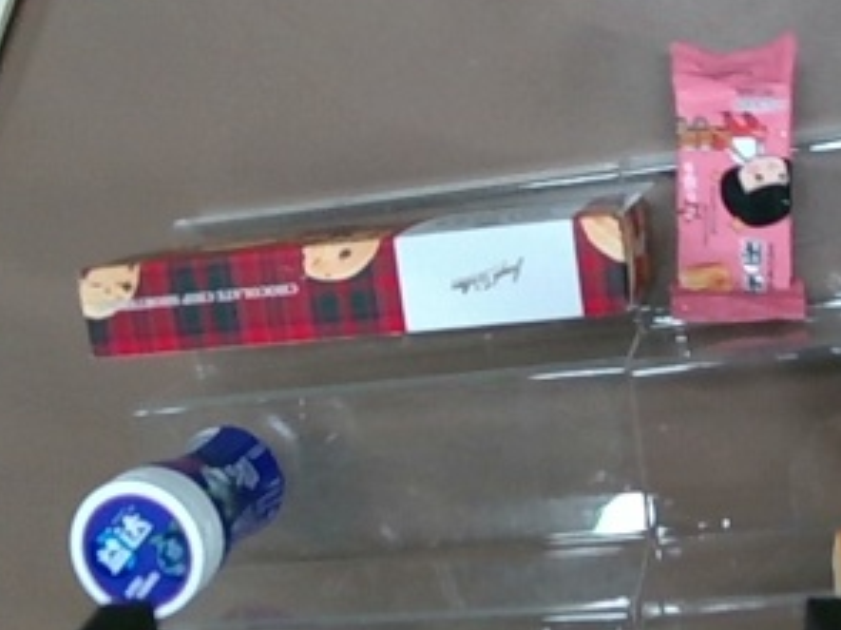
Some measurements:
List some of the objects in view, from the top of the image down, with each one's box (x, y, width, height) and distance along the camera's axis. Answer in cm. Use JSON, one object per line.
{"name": "pink snack packet", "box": [670, 34, 137, 288], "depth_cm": 46.4}
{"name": "red plaid cookie box", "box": [80, 185, 570, 171], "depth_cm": 43.5}

